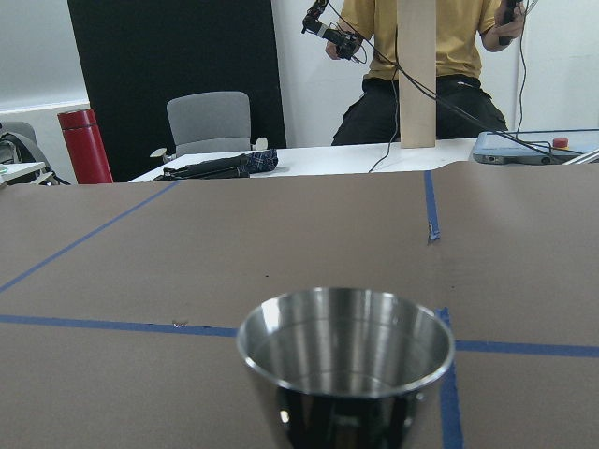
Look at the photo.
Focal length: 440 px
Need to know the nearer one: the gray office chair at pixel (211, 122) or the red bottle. The red bottle
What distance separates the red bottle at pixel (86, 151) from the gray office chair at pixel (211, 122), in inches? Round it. 62 inches
